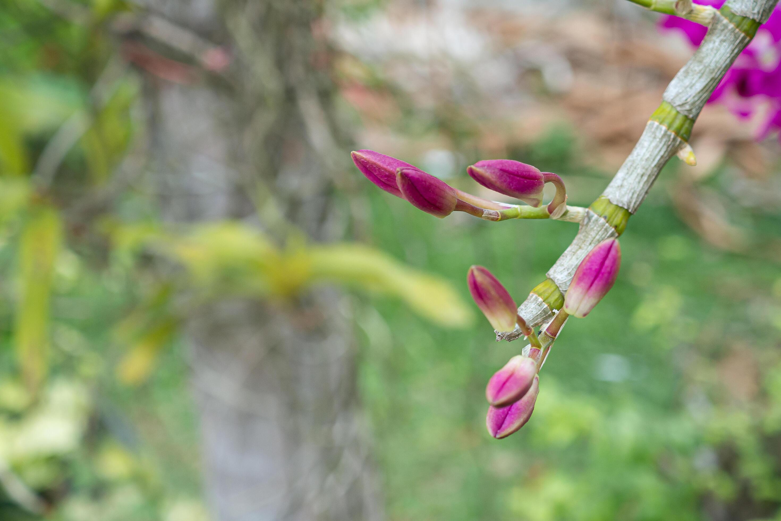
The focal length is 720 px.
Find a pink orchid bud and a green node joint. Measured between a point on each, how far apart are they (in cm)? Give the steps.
Pink orchid bud: at (518, 181), depth ~ 18.6 cm
Green node joint: at (673, 120), depth ~ 18.8 cm
Gap in the image plane ~ 4.4 cm
Depth gap = 18.8 - 18.6 = 0.2 cm
Straight-line distance = sqrt(gap in the image plane**2 + depth gap**2) = sqrt(4.4**2 + 0.2**2) = 4.4 cm
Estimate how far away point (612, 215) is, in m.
0.18
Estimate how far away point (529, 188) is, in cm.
18.8
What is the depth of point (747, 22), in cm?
18.7
